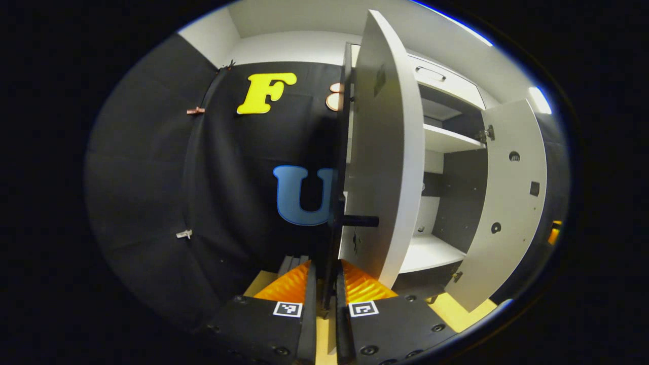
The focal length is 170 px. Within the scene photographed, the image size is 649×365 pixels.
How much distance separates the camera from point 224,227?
0.691 m

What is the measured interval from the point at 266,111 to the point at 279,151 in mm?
257

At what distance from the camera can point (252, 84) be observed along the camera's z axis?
0.670 m

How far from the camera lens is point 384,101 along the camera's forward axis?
0.407ft

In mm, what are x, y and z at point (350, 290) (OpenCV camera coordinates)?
(14, 75, 83)

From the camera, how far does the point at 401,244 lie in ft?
0.326

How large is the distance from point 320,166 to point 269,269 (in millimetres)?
700

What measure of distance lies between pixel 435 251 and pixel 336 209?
1.996 feet

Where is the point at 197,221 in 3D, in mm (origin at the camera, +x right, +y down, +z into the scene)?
(-684, 211, 638)

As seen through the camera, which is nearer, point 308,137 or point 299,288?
point 299,288

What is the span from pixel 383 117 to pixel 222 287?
1.235 m

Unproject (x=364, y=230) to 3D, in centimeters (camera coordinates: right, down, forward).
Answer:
(3.8, 5.3, 16.5)

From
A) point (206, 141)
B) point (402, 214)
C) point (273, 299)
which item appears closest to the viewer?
point (273, 299)

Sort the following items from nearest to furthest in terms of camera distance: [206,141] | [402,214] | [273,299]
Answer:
[273,299]
[402,214]
[206,141]

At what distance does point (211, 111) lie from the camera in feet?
2.041

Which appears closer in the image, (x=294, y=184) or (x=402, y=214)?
(x=402, y=214)

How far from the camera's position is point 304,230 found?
2.562 ft

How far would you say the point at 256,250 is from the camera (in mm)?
742

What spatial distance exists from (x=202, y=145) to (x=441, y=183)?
1.222m

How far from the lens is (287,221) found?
76.4 cm

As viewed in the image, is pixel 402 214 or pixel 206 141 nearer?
pixel 402 214

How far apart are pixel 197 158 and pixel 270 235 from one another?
1.898 feet

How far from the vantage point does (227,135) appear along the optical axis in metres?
0.668
